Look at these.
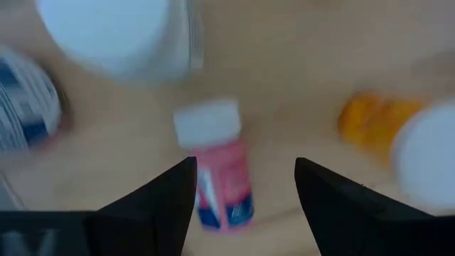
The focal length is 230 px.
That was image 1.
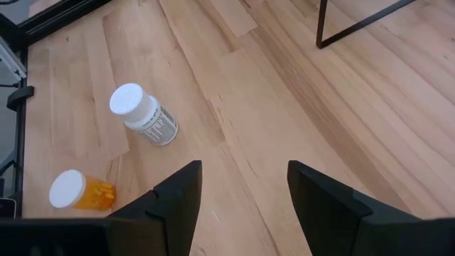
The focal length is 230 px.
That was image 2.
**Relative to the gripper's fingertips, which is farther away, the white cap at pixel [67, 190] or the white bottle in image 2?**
the white cap

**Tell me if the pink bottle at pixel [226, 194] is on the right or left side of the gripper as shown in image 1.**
left

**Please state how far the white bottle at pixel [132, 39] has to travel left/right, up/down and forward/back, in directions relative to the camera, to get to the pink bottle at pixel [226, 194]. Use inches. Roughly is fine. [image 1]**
1 inch right; 2 inches down; 3 inches forward

